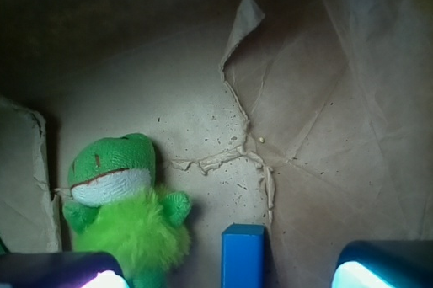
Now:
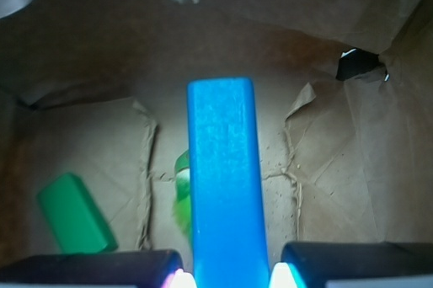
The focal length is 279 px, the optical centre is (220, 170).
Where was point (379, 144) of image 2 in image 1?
[390, 75]
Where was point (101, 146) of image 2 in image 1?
out of view
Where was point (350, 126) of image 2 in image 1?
[338, 54]
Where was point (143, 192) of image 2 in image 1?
[53, 221]
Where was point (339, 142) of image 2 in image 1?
[324, 85]
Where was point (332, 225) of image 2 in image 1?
[330, 222]
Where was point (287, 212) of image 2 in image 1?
[259, 211]
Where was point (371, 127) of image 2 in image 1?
[373, 48]
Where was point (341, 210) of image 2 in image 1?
[342, 196]
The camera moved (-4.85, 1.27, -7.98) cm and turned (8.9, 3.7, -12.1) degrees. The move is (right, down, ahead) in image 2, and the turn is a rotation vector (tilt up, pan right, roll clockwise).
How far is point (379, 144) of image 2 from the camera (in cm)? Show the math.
Match in image 1: (390, 75)
Lens distortion: too large to triangulate
Depth by eye ≈ 20.9 cm
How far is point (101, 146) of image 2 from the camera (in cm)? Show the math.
Match in image 1: out of view, so can't triangulate
Depth by eye ≈ 23.1 cm
